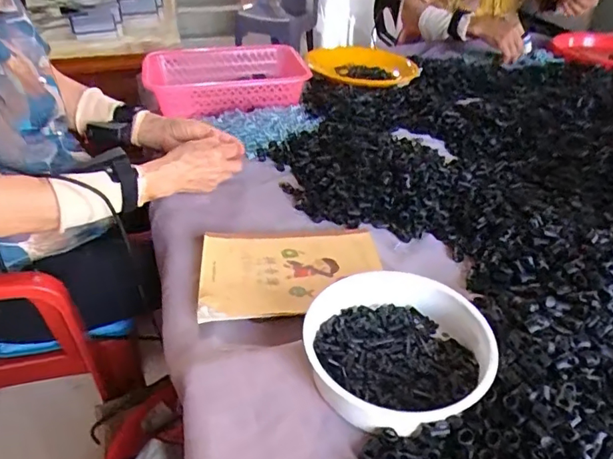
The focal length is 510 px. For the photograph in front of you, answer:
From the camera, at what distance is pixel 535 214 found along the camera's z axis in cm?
63.0

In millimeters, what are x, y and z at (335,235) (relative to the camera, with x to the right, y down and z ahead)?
(37, 7, 649)

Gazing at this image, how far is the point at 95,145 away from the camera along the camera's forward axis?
77.9cm

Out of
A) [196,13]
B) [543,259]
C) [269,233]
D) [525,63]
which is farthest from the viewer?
[196,13]

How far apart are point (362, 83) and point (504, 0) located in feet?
1.905

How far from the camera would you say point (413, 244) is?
642mm

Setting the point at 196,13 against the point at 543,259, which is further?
the point at 196,13

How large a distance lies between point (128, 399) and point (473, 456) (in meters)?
0.509

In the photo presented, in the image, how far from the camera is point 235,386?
17.09 inches

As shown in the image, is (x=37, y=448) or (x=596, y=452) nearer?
(x=596, y=452)

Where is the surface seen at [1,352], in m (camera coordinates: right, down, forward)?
(-0.444, 0.179, 0.736)

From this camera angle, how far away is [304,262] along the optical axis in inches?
23.34

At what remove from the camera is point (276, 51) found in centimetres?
102.3

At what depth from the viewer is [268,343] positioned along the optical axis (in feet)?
1.631

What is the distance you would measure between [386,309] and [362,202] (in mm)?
210

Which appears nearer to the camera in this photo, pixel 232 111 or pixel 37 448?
pixel 232 111

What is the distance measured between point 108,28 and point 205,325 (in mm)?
1348

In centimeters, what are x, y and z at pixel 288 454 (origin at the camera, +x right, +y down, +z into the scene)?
(-1.4, 17.6, 39.5)

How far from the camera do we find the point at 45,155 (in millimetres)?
689

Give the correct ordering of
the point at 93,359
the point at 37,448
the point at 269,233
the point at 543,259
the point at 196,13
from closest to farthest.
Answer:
1. the point at 543,259
2. the point at 269,233
3. the point at 93,359
4. the point at 37,448
5. the point at 196,13

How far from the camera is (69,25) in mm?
1616

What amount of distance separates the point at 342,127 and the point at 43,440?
1.321 m

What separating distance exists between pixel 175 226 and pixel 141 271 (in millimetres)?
101
